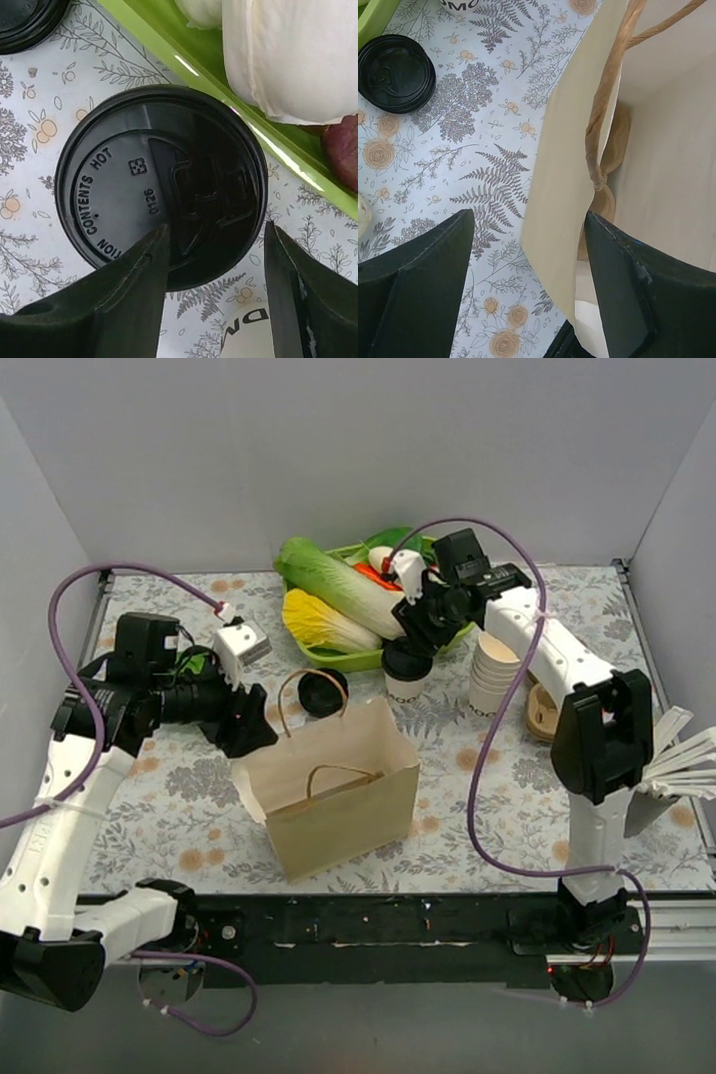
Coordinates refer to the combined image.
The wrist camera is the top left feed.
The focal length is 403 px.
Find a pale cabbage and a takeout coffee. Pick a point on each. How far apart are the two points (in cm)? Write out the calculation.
Pale cabbage: pixel (322, 15), depth ≈ 12.6 cm
Takeout coffee: pixel (153, 183), depth ≈ 15.9 cm
Difference across the image ≈ 7.9 cm
Depth difference = 15.9 - 12.6 = 3.3 cm
Total distance = √(difference across the image² + depth difference²) = √(7.9² + 3.3²) = 8.6 cm
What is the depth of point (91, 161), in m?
0.157
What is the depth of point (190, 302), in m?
0.300
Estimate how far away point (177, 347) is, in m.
0.307
